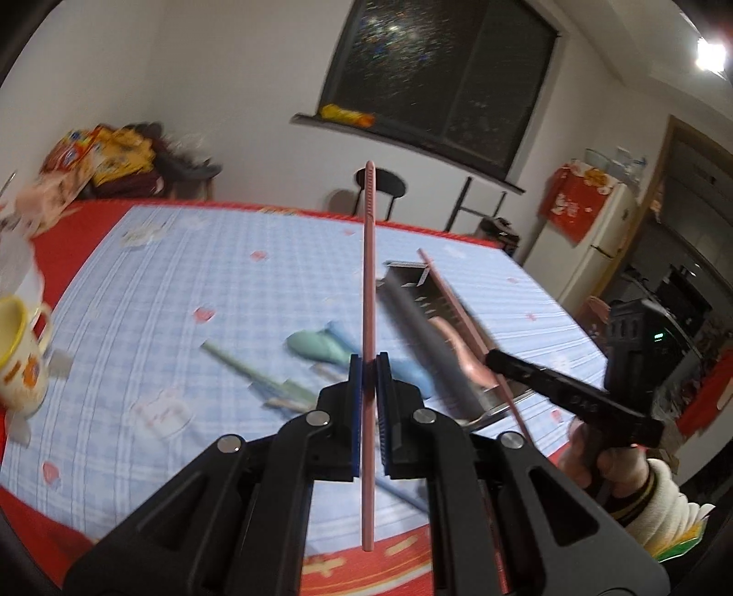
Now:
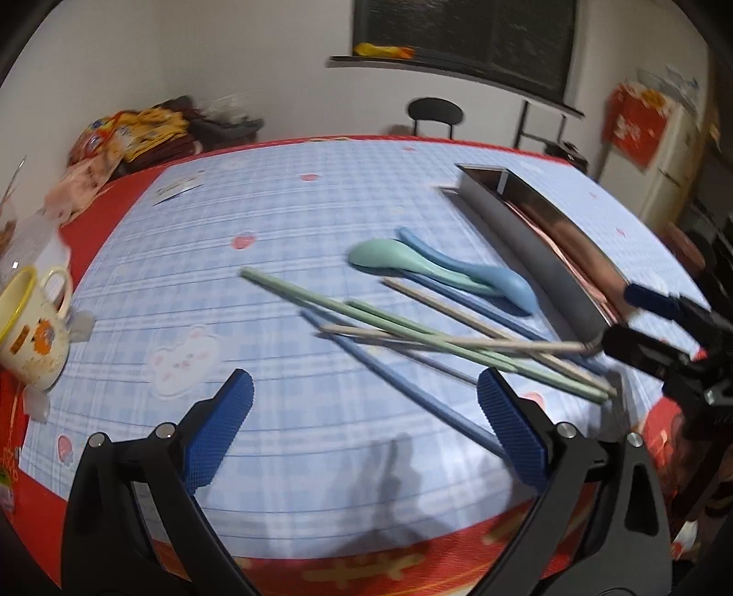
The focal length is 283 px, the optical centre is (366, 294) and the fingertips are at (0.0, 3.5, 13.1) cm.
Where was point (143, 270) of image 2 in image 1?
[114, 321]
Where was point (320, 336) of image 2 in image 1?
[267, 407]
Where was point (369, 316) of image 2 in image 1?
[302, 395]
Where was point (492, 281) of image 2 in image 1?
[398, 372]
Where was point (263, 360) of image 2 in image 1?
[224, 421]
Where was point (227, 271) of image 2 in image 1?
[191, 340]
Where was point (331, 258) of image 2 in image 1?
[275, 342]
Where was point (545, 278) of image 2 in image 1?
[444, 367]
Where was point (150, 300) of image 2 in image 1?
[123, 354]
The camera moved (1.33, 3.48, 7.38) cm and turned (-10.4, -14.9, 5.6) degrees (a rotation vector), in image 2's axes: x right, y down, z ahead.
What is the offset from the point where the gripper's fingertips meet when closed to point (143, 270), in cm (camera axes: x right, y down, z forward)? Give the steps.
Same point in image 1: (114, 321)
Lens distortion: too large to triangulate
Depth ≈ 23.2 cm
Right of the camera ≈ -24.0 cm
Down from the camera ≈ -2.6 cm
Offset = (right, down, depth) - fingertips = (-24.0, -2.6, 23.2) - (0.0, 3.5, 13.1) = (-24.0, -6.1, 10.1) cm
Would the fingertips close on that exact spot? no
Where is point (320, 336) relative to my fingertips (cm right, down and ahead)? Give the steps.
Same point in image 1: (267, 407)
Lens distortion: too large to triangulate
Depth ≈ 19.4 cm
Right of the camera = (x - centre x) · depth / focal length = (320 - 366) · 19.4 / 283 = -3.2 cm
Down from the camera = (y - centre y) · depth / focal length = (336 - 294) · 19.4 / 283 = 2.9 cm
Offset = (right, down, depth) - fingertips = (-3.2, 2.9, 19.4) - (0.0, 3.5, 13.1) = (-3.2, -0.6, 6.3) cm
Would the fingertips close on that exact spot? no
